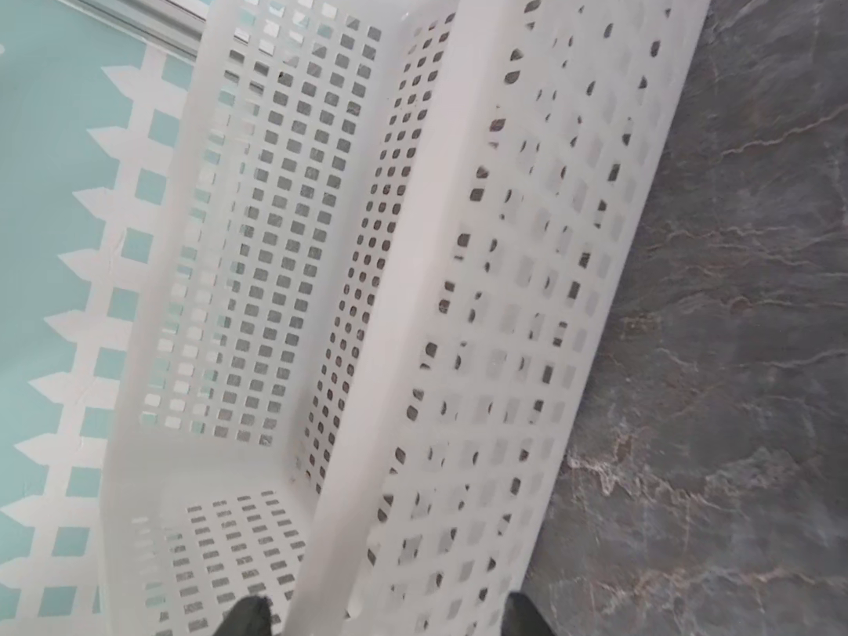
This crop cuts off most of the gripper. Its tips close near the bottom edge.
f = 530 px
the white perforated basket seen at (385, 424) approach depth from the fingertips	1.0 centimetres
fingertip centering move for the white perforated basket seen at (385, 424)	right by 0.1 centimetres and up by 3.6 centimetres
